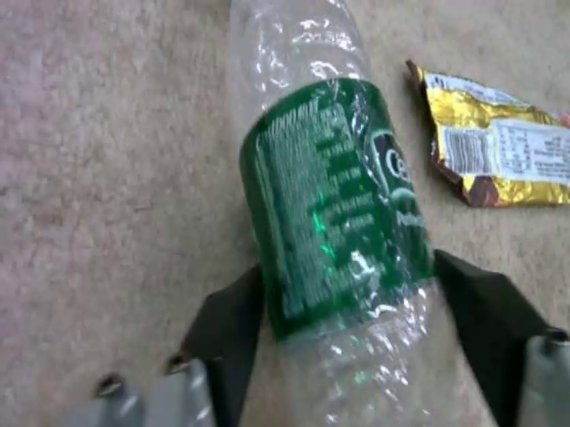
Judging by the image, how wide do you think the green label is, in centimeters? 5.1 cm.
